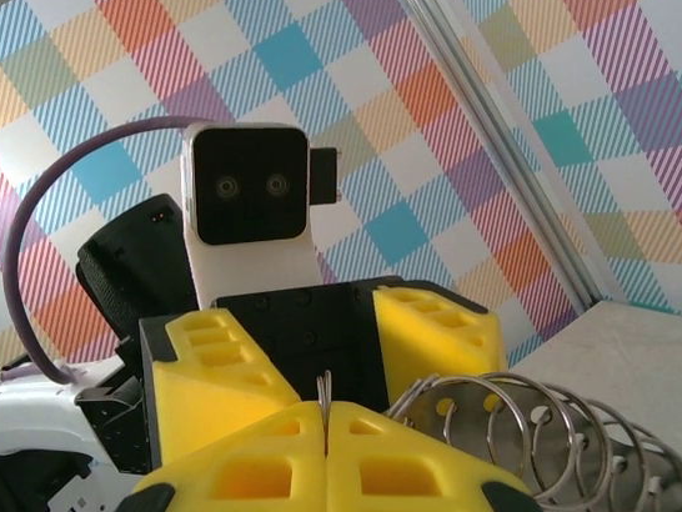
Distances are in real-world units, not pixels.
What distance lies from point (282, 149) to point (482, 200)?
0.769 meters

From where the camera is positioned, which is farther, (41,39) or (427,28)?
(427,28)

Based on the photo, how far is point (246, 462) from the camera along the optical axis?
0.233 feet

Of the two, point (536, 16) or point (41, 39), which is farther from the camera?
point (41, 39)

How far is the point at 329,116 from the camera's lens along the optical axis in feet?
2.700

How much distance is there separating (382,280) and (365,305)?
0.045 ft

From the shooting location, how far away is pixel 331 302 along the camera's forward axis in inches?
7.16

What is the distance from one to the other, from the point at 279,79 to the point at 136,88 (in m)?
0.228

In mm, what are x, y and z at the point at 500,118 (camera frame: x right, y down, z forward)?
(276, -240, 858)

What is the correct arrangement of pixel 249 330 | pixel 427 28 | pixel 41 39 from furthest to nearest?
1. pixel 427 28
2. pixel 41 39
3. pixel 249 330

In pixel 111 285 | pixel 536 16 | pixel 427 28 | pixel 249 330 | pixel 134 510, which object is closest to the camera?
pixel 134 510

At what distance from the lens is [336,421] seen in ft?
0.269

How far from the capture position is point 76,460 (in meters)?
0.446

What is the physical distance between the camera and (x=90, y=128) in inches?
29.31

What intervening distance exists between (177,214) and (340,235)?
594 mm

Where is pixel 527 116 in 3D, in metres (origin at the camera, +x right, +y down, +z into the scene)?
(0.301, -0.225, 0.800)

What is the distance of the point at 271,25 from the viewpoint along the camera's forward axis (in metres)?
0.794

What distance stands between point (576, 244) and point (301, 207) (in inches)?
32.64

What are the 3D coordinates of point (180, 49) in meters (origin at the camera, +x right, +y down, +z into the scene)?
(-0.258, -0.332, 0.766)

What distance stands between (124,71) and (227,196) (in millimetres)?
704

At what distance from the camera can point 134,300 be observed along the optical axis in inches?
9.15

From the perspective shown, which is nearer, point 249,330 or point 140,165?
point 249,330

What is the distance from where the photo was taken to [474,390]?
0.392ft
